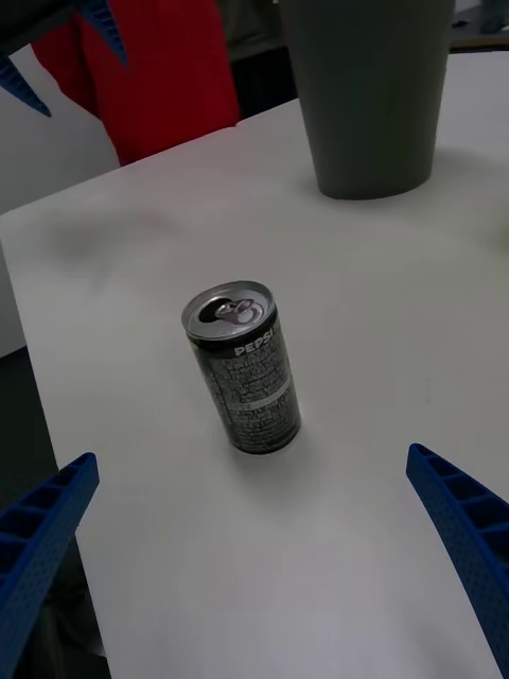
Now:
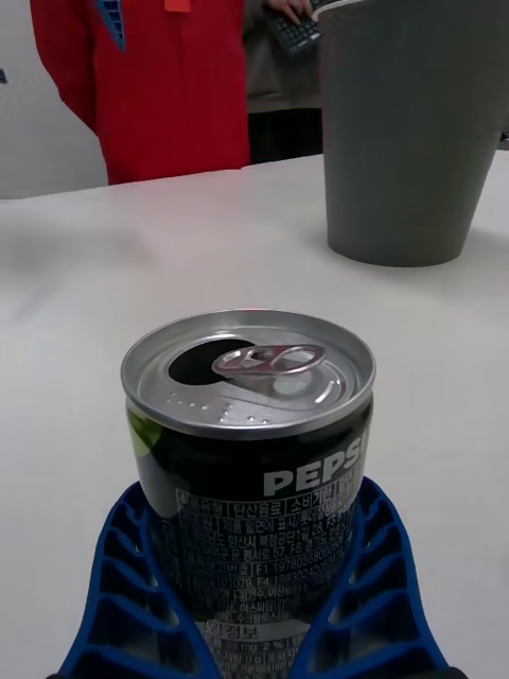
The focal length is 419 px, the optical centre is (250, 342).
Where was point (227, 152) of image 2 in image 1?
[220, 111]
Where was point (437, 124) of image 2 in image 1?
[384, 77]
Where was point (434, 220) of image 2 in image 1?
[397, 155]
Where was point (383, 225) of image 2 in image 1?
[357, 167]
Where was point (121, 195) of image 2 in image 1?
[135, 174]
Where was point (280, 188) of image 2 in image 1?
[273, 140]
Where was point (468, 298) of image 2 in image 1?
[429, 216]
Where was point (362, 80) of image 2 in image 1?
[318, 52]
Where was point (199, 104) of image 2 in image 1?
[187, 71]
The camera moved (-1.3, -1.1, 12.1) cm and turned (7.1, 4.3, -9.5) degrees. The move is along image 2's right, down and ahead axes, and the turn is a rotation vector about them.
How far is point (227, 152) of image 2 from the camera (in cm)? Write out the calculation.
Same point in image 1: (220, 111)
Lens distortion: small
With the camera's turn undone = (220, 111) rotated by (-7.1, -4.3, 9.5) degrees = (223, 169)
Shift in y = 169 - 152 = 17 px
Pixels from centre = 169 - 342 = -173 px
Depth = (focal length * move down - pixels from centre * move ahead) / shift = (419 * (-1.1) - (-173) * 12.1) / 17 = (-460.9 - (-2093.3)) / 17 = 1632.4 / 17 = 96.0 cm
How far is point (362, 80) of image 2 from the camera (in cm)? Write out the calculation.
Same point in image 1: (318, 52)
Lens distortion: too large to triangulate
Depth by eye ≈ 36.0 cm
